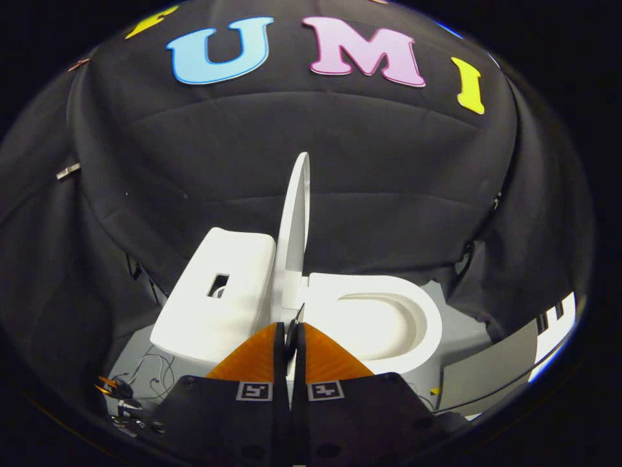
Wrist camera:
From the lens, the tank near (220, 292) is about 39.2 cm away.
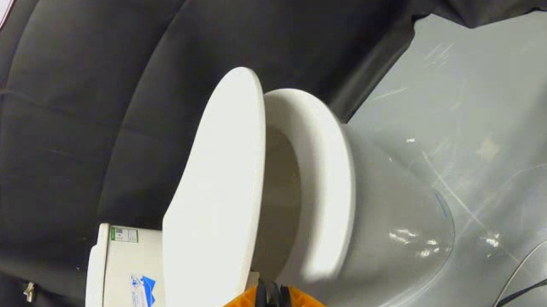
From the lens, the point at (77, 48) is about 48.7 cm away.
